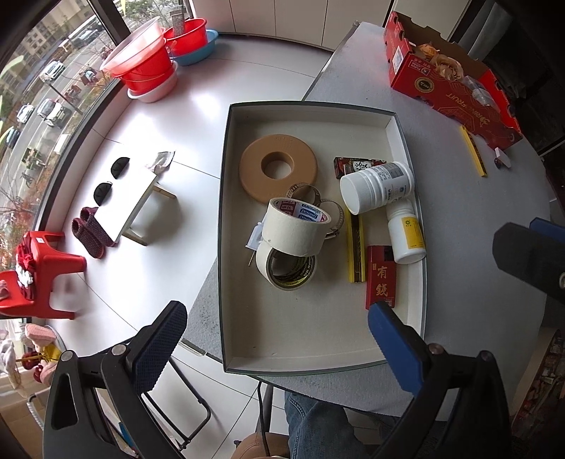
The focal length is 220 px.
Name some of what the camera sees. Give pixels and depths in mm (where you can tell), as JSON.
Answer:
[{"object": "shallow rectangular tray", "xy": [317, 339], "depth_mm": 207}, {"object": "big white plastic bottle", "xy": [378, 186], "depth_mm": 173}, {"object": "smaller yellow-labelled bottle", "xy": [405, 231], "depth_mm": 182}, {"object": "red card box", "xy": [381, 278], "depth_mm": 203}, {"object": "flat tan foam-like ring", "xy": [278, 166]}, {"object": "narrow yellow strip", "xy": [356, 247], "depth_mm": 209}]

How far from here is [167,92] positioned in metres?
0.88

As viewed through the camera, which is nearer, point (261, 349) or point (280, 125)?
point (261, 349)

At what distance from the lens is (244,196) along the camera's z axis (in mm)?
223

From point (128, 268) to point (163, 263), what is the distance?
19.2 cm

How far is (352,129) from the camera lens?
0.785ft

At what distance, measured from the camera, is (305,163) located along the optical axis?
8.39 inches

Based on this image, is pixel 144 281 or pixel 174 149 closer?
pixel 144 281

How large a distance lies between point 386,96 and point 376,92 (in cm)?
1.8

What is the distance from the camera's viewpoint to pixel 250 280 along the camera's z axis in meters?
0.21

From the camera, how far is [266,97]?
2.835 ft

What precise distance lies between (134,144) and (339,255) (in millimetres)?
1140

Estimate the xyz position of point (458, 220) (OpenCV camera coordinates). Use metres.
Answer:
(0.254, -0.028, 0.226)

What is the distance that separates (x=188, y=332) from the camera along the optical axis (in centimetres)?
21.0

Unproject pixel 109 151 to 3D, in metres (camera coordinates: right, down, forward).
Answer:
(-0.931, -0.498, 0.861)

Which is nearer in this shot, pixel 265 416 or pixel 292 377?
pixel 292 377

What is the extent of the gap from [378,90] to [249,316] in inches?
14.71

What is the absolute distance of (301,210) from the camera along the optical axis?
0.20m
